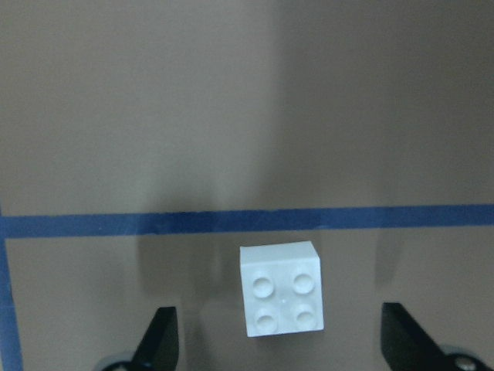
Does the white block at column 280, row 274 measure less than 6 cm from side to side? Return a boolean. true
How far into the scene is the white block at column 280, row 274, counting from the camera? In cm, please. I'd say 14.4 cm.
